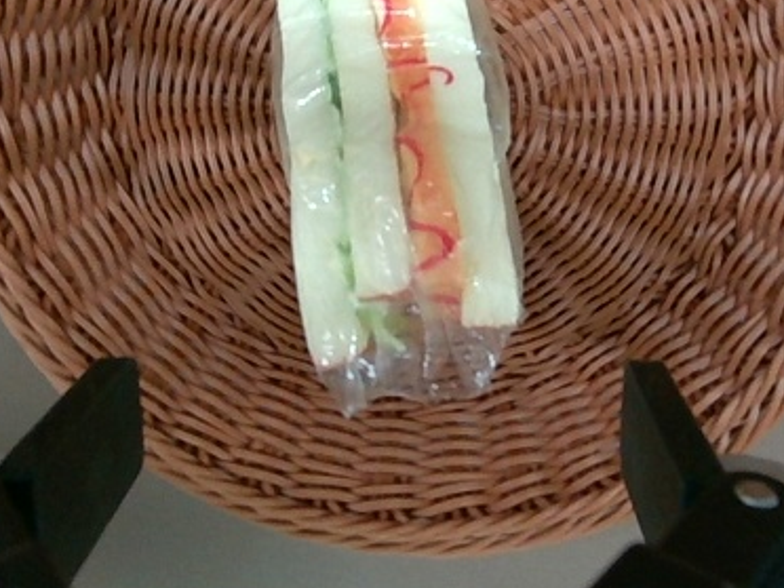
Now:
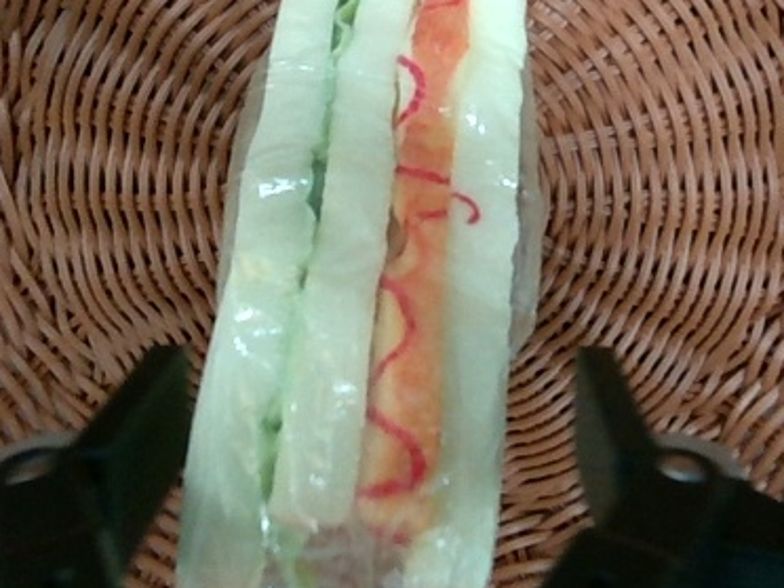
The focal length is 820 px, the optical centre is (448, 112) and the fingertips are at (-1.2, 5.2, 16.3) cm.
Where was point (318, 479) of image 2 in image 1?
[383, 266]
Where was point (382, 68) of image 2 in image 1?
out of view
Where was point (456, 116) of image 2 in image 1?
[419, 15]
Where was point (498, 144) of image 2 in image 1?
[454, 24]
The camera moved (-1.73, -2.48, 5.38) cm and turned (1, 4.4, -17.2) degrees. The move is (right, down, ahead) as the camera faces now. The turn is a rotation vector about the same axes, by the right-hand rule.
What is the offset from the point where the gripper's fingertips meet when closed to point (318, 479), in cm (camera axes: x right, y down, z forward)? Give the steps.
In image 1: (383, 266)
Lens distortion: small
With the camera's turn undone = (383, 266) rotated by (-1, -4.4, 17.2) degrees = (274, 246)
Disparity in y = 246 − 479 = -233 px
Pixels from centre = 246 − 112 = 134 px
Depth = (focal length × move down − pixels from centre × move ahead) ÷ disparity = (820 × (-2.48) − 134 × 5.38) ÷ (-233) = (-2033.6 − 720.92) ÷ (-233) = -2754.52 ÷ (-233) = 11.8 cm
Right of the camera = (x − centre x) × depth ÷ focal length = (318 − 448) × 11.8 ÷ 820 = -1.9 cm
Down from the camera = (y − centre y) × depth ÷ focal length = (479 − 112) × 11.8 ÷ 820 = 5.3 cm
Offset = (right, down, depth) − fingertips = (-1.9, 5.3, 11.8) − (-1.2, 5.2, 16.3) = (-0.7, 0.1, -4.5) cm
Between the fingers? maybe
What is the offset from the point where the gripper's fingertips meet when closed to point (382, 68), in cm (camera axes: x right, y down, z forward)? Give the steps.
In image 1: out of view, so can't triangulate
Depth ≈ 15.3 cm
Right of the camera = (x − centre x) × depth ÷ focal length = (382 − 448) × 15.3 ÷ 820 = -1.2 cm
Down from the camera = (y − centre y) × depth ÷ focal length = (68 − 112) × 15.3 ÷ 820 = -0.8 cm
Offset = (right, down, depth) − fingertips = (-1.2, -0.8, 15.3) − (-1.2, 5.2, 16.3) = (0.0, -6.0, -1.0) cm
Between the fingers? no
